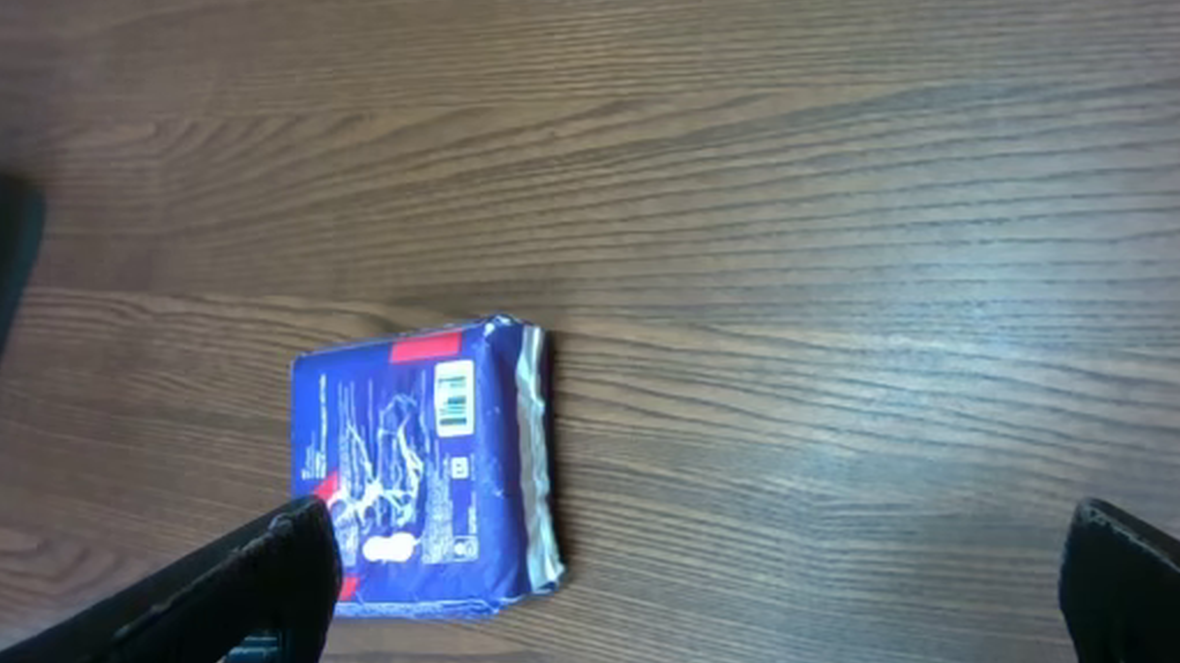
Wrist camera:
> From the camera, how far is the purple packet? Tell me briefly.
Around 34.4cm.
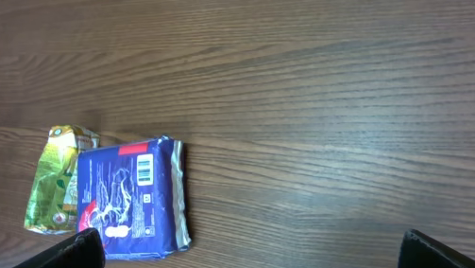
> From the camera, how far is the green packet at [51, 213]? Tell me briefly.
Around 38.2cm.
